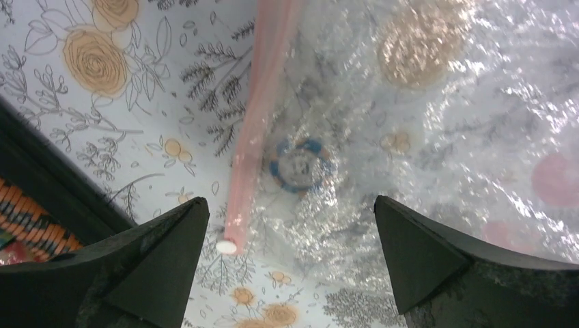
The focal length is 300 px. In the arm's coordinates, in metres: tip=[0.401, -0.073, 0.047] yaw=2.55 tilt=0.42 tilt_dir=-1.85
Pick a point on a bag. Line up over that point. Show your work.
Bag: at (413, 107)
Spot straight below the gripper: (300, 164)
Offset right in the image ≈ 0.061 m
Offset up in the image ≈ 0.040 m
Image right, in the arm's axes = (cos(yaw), sin(yaw)) = (cos(2.55), sin(2.55)) = (-0.830, 0.558)
Image up, in the arm's axes = (-sin(yaw), cos(yaw)) = (-0.558, -0.830)
Move = offset right × image right + offset up × image up = 0.061 × (-0.830, 0.558) + 0.040 × (-0.558, -0.830) = (-0.073, 0.001) m
New position = tip + move = (0.401, -0.073) + (-0.073, 0.001) = (0.328, -0.072) m
Distance to move = √((-0.073)² + 0.001²) = 0.073 m
Lined up before moving (within 0.02 m)? 0.073 ≥ 0.02, so no
